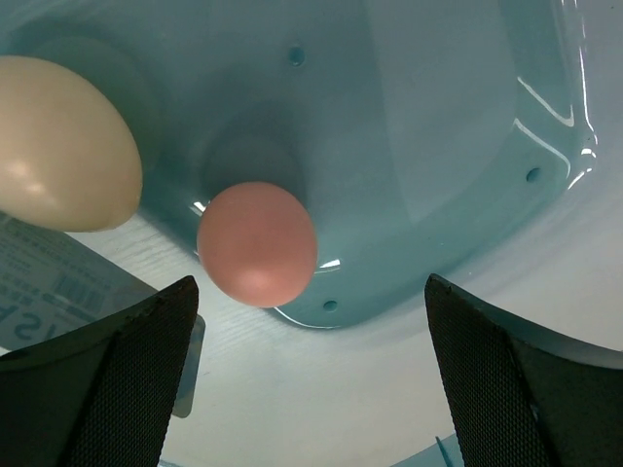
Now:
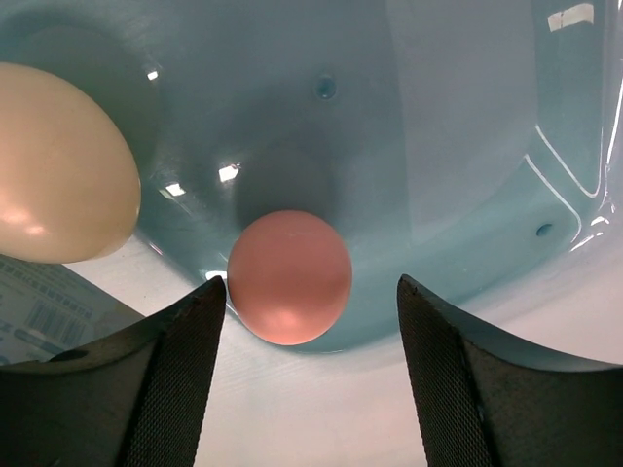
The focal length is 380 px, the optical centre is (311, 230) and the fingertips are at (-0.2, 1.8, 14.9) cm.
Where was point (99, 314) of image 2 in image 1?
[117, 287]
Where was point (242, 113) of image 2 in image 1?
[214, 85]
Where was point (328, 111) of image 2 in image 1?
[299, 77]
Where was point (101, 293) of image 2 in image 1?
[118, 269]
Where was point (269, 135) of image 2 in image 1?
[239, 104]
